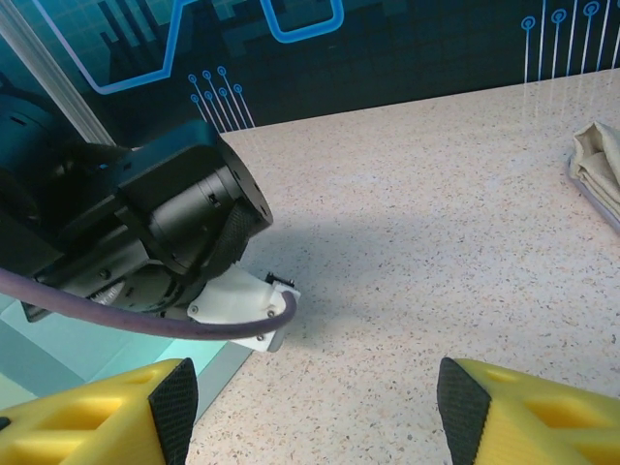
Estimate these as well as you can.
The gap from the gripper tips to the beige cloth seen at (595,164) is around 0.40 meters.
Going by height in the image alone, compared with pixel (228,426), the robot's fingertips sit higher.
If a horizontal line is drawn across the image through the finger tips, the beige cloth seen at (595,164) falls above it.
